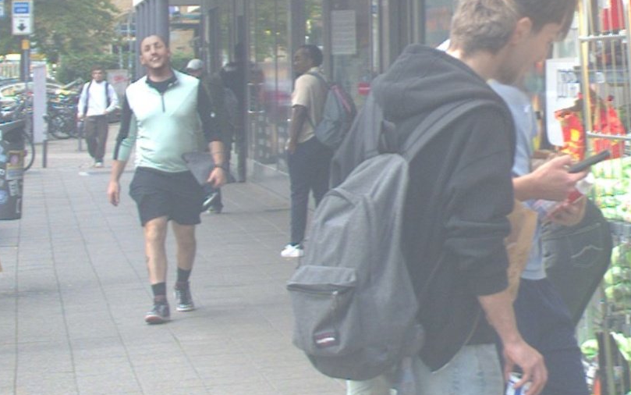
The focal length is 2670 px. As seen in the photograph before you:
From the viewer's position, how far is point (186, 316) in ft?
54.0

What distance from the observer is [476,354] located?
20.3 feet

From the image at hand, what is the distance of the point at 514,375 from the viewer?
6275 millimetres

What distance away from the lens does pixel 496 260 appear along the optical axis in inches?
239

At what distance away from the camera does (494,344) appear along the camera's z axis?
6194 mm
